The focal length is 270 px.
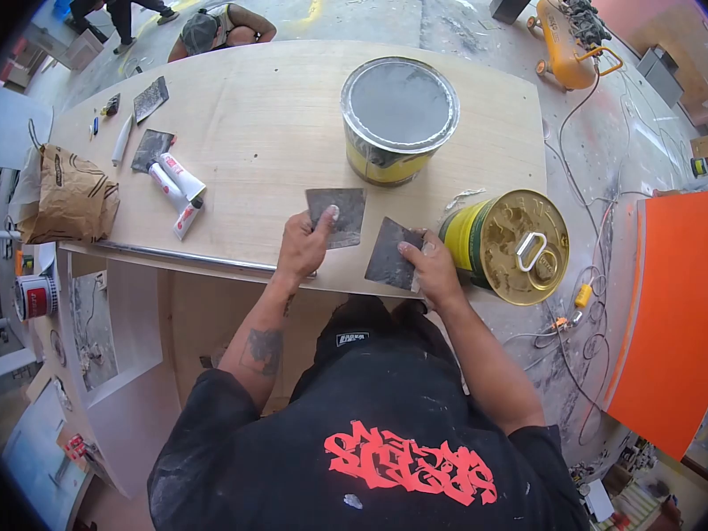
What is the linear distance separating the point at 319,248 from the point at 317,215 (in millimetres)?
53

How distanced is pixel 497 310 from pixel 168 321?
1.897 metres

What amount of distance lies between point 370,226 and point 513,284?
286 mm

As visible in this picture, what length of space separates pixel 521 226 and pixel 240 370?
436 millimetres

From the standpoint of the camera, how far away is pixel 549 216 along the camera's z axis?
0.319 m

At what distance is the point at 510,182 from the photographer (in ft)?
1.685

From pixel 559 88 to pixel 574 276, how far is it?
1421 mm

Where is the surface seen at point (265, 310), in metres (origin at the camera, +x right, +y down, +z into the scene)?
(-0.123, 0.063, 0.362)

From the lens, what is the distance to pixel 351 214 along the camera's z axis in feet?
1.441

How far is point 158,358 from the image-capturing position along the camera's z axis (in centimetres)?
122.3

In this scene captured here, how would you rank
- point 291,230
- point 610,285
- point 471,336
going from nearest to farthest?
point 471,336 < point 291,230 < point 610,285

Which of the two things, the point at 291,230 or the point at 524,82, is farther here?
the point at 524,82

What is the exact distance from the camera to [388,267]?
1.491ft

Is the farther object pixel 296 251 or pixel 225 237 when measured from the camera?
pixel 225 237

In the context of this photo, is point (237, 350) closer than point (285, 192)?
Yes

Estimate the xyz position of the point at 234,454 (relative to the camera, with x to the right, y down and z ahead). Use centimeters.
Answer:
(-10.3, 15.7, 17.0)

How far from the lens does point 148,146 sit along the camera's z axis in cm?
50.5

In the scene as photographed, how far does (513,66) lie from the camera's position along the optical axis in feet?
4.144

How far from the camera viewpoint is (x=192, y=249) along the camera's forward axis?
1.722 feet

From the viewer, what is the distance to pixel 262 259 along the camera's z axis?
531 millimetres

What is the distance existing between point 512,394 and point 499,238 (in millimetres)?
219

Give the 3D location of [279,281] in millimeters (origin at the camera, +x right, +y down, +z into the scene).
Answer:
(-103, 23, 369)

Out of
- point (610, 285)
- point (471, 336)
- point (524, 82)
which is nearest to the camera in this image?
point (471, 336)
